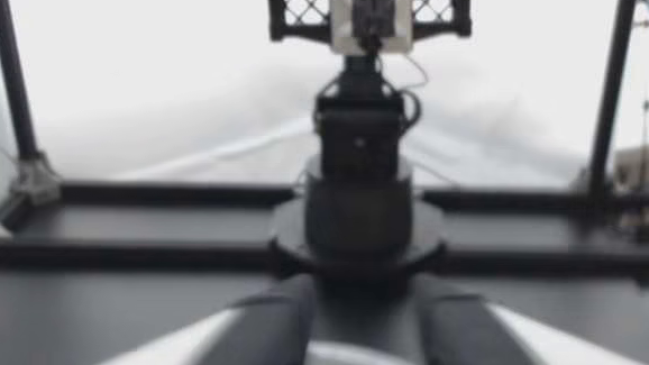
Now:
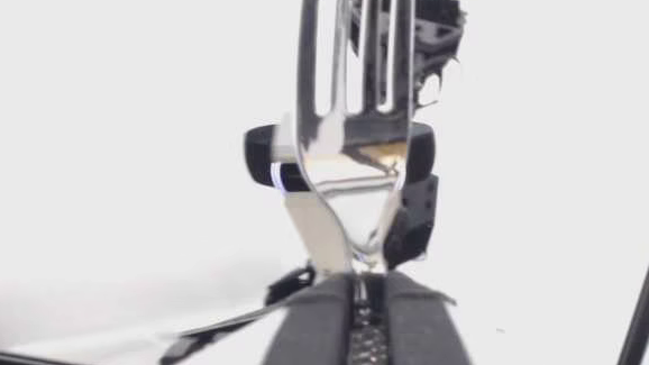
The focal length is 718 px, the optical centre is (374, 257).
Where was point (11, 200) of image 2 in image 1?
[79, 60]
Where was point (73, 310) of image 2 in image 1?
[145, 147]
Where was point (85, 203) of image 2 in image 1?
[139, 54]
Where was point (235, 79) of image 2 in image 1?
out of view
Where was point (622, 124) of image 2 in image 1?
out of view
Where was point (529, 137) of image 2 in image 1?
out of view
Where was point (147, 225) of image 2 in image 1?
[191, 66]
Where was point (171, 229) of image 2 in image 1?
[211, 67]
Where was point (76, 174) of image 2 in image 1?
[127, 30]
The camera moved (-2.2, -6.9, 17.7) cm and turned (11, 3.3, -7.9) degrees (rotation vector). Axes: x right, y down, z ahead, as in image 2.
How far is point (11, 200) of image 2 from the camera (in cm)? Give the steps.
Same point in image 1: (79, 60)
Lens distortion: small
With the camera's turn undone = (79, 60) rotated by (-11, -3.3, 7.9) degrees = (62, 159)
Disparity in x = 62 - 11 = 51 px
Pixels from centre = 62 - 374 = -312 px
Depth = (focal length · move right - pixels from centre · move ahead) / disparity = (718 · (-2.2) - (-312) · 17.7) / 51 = (-1579.6 - (-5522.4)) / 51 = 3942.8 / 51 = 77.3 cm
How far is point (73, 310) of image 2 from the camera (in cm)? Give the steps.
Same point in image 1: (145, 147)
Lens distortion: small
With the camera's turn undone = (145, 147) rotated by (-11, -3.3, 7.9) degrees = (110, 251)
Disparity in y = 251 - 310 = -59 px
Pixels from centre = 251 - 257 = -6 px
Depth = (focal length · move down - pixels from centre · move ahead) / disparity = (718 · (-6.9) - (-6) · 17.7) / (-59) = (-4954.2 - (-106.2)) / (-59) = -4848 / (-59) = 82.2 cm
